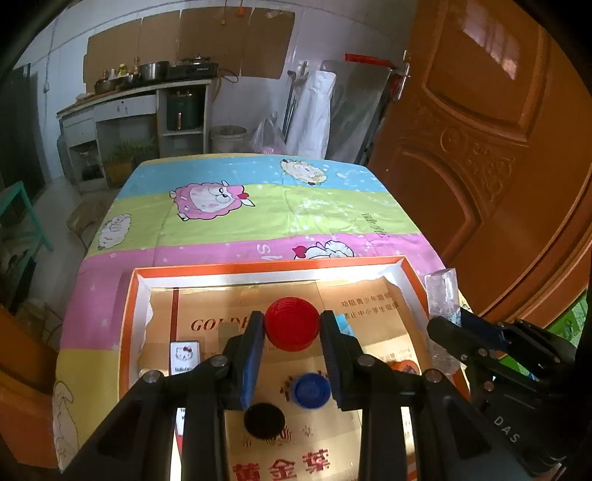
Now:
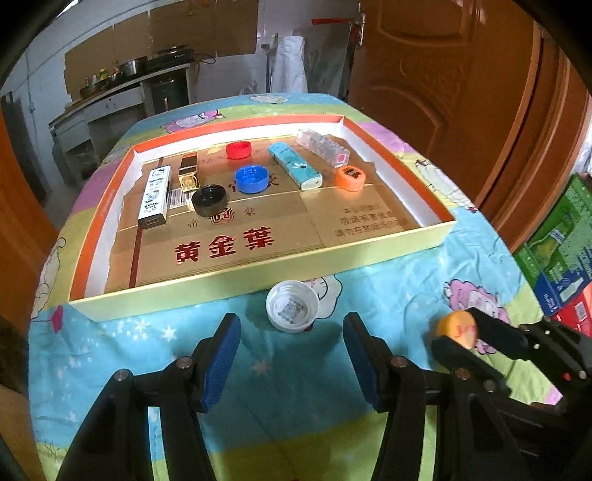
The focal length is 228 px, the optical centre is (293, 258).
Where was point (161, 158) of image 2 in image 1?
[176, 289]
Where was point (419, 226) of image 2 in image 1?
hidden
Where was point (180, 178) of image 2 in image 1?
hidden
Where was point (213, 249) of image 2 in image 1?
[274, 472]
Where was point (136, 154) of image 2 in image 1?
[141, 278]
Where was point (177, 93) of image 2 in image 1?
[193, 109]
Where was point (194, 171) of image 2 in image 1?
hidden
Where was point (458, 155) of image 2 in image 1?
[483, 258]
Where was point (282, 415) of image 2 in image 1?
out of view
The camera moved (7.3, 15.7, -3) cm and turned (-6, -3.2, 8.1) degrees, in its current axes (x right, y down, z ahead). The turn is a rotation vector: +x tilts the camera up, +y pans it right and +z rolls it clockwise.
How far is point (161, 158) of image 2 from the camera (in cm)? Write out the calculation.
Same point in image 1: (176, 289)
Lens distortion: too large to triangulate
Depth by eye ≈ 24.5 cm
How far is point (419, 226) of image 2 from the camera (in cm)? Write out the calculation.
Same point in image 1: hidden, so can't triangulate
Depth by eye ≈ 18.9 cm
